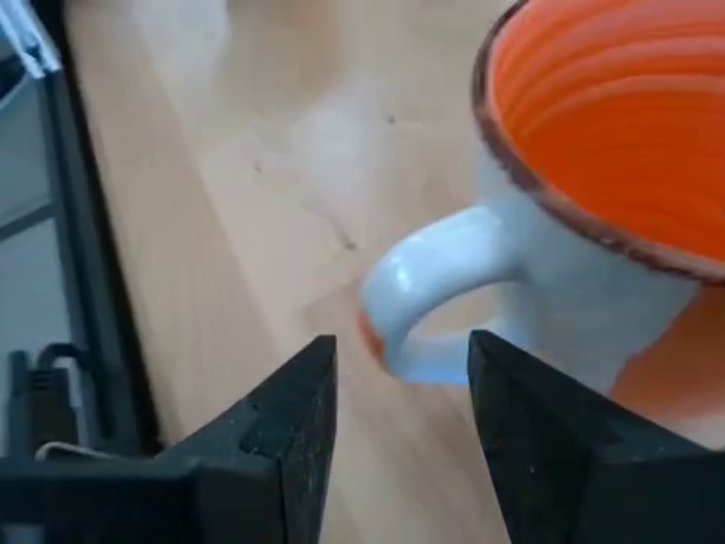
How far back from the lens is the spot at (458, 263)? 3.5 inches.
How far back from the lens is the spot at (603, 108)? 4.9 inches.
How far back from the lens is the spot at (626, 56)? 4.6 inches.
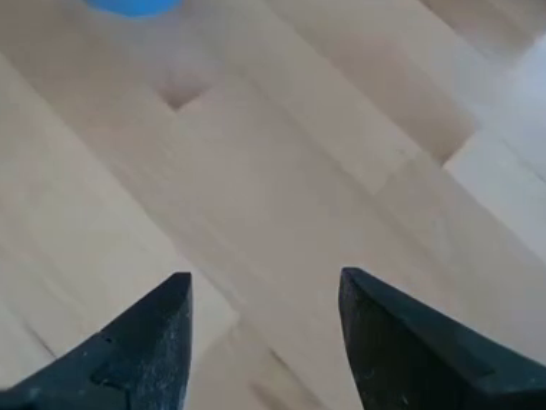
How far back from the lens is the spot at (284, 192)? 9.2 inches.
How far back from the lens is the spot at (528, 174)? 11.1 inches.
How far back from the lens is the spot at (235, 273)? 8.2 inches.
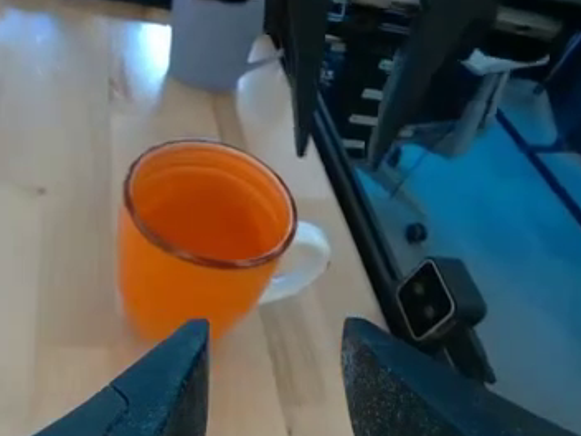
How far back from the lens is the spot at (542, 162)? 96.1 inches.
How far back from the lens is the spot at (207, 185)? 11.6 inches.
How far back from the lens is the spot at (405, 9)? 10.2 inches.
